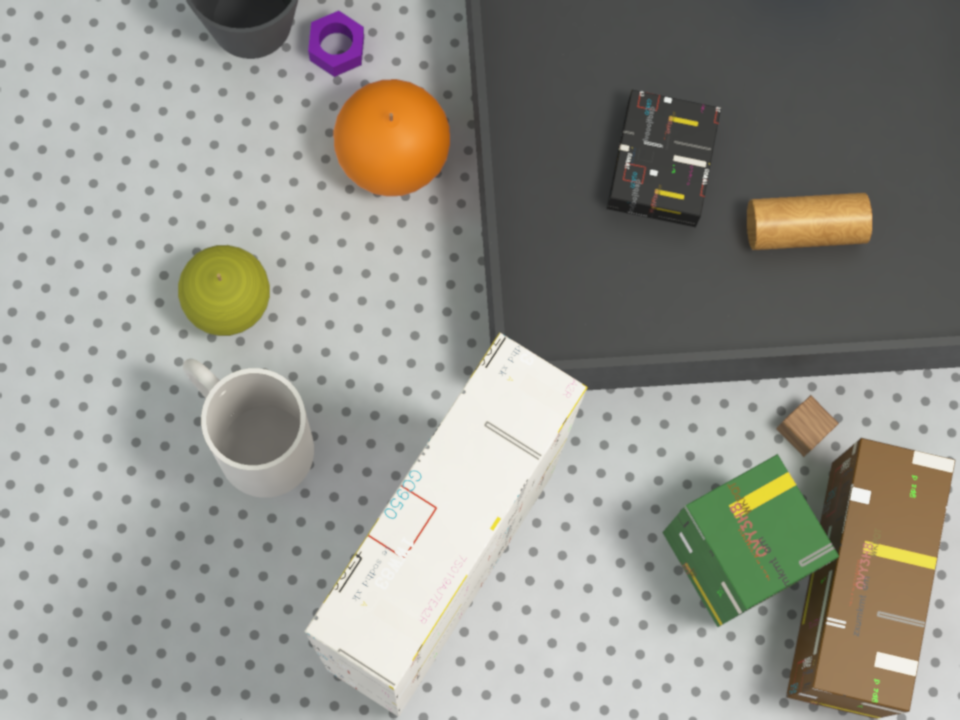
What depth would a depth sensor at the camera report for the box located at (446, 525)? roughly 1.09 meters
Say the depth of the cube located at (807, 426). roughly 1.39 meters
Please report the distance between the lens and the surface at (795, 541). roughly 1.27 meters
